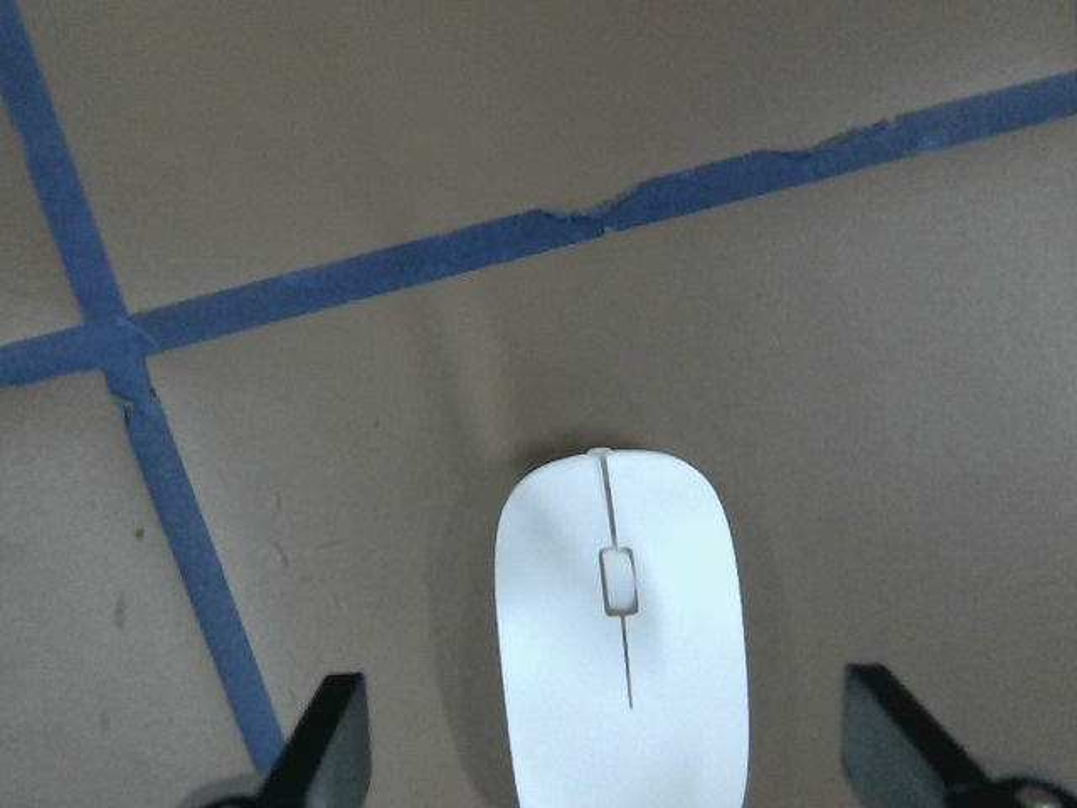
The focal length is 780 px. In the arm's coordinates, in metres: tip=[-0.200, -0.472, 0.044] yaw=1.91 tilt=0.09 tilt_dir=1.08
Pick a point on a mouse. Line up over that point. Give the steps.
Mouse: pixel (618, 655)
Spot straight below the gripper: (587, 633)
Offset right in the picture ≈ 0.007 m
Offset up in the picture ≈ -0.006 m
Picture right, in the arm's axes = (cos(yaw), sin(yaw)) = (cos(1.91), sin(1.91)) = (-0.333, 0.943)
Picture up, in the arm's axes = (-sin(yaw), cos(yaw)) = (-0.943, -0.333)
Move = offset right × picture right + offset up × picture up = 0.007 × (-0.333, 0.943) + (-0.006) × (-0.943, -0.333) = (0.003, 0.009) m
New position = tip + move = (-0.200, -0.472) + (0.003, 0.009) = (-0.197, -0.463) m
Distance to move = √(0.003² + 0.009²) = 0.009 m
Lined up to begin with (within 0.02 m)? 0.009 < 0.02, so yes
